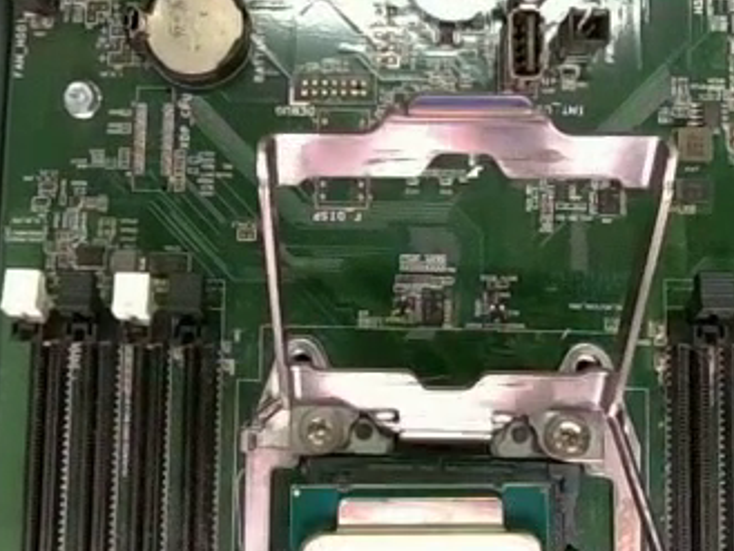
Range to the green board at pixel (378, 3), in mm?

around 178 millimetres

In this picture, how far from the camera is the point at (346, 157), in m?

around 0.128 metres

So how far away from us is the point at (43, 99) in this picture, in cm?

around 17.9 centimetres

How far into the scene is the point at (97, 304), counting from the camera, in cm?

around 16.3 centimetres

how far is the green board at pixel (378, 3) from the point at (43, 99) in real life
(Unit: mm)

around 72 millimetres

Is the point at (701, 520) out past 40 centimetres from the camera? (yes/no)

no

